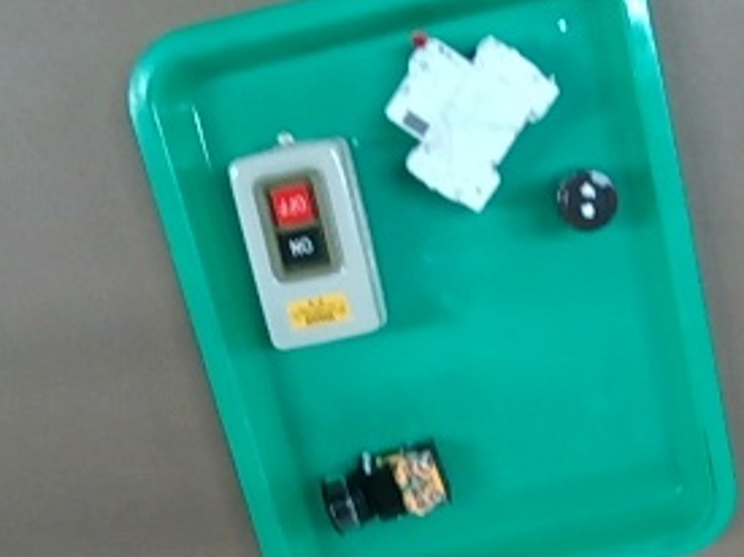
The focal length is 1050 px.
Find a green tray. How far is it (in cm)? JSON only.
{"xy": [664, 344], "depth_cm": 57.8}
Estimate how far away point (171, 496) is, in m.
0.602
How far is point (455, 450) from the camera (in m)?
0.597
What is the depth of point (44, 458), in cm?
59.5
